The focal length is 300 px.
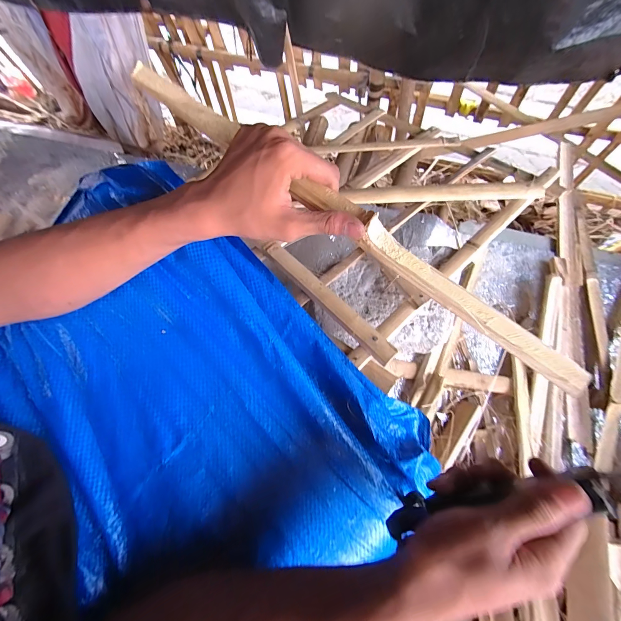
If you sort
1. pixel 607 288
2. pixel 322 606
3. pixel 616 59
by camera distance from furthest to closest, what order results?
pixel 616 59
pixel 607 288
pixel 322 606

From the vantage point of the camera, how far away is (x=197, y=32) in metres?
0.991

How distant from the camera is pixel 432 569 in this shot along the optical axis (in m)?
0.194

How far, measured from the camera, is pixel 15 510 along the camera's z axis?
27.1cm

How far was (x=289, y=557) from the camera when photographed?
289 mm

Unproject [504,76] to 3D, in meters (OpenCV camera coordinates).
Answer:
(0.452, -0.545, 0.702)

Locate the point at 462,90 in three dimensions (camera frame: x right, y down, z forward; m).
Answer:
(0.468, -0.676, 0.924)

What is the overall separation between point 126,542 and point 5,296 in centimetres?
26.1

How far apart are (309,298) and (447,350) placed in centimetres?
25.2

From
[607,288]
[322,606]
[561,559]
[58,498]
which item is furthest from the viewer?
[607,288]

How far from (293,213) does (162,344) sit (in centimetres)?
19.8

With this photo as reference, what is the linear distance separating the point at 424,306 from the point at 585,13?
665 mm

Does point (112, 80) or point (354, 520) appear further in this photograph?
point (112, 80)

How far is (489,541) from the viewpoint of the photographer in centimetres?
18.9

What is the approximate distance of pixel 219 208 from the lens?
0.829 feet

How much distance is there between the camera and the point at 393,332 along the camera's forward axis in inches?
15.15

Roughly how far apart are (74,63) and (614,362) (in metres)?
1.592

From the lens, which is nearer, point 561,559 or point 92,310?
point 561,559

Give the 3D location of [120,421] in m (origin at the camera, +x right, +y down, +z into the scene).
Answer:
(-0.198, 0.116, 0.314)

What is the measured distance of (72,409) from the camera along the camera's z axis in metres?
0.318

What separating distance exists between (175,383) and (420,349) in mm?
344

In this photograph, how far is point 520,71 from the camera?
0.666m

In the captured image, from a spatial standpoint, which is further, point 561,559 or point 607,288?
point 607,288
